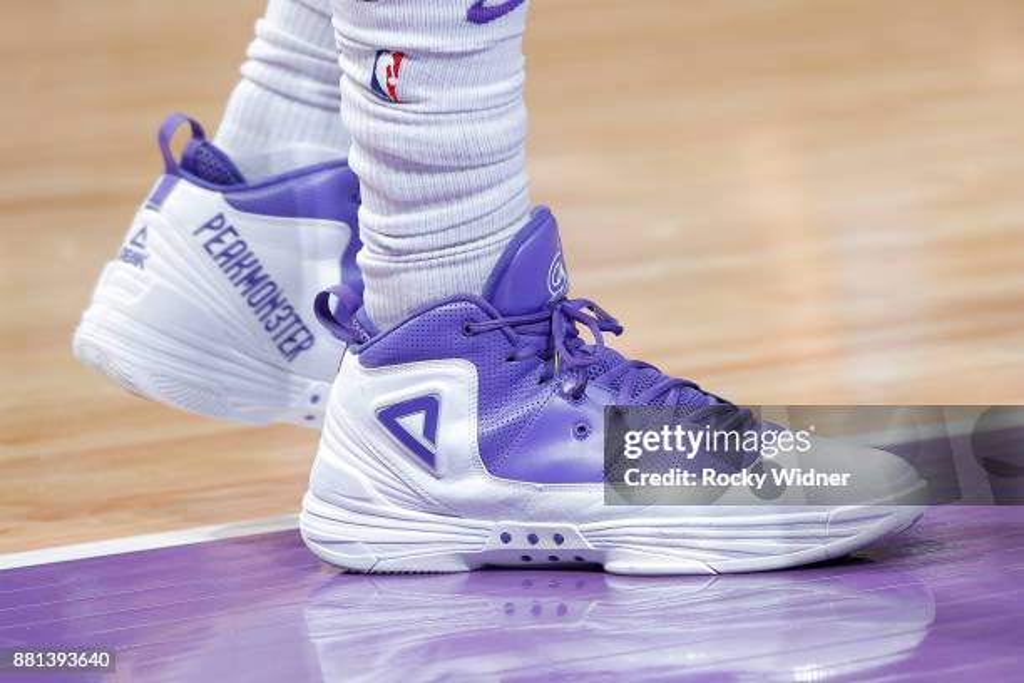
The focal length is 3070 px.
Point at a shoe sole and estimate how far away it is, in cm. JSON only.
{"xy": [591, 543], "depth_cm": 162.3}
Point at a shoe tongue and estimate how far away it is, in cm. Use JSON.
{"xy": [529, 268], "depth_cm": 163.4}
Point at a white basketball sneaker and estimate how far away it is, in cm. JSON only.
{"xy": [536, 446], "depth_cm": 162.9}
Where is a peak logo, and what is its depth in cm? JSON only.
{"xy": [414, 426], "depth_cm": 163.9}
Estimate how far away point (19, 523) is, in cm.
182.6
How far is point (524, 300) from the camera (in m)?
1.637
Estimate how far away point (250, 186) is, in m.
1.829
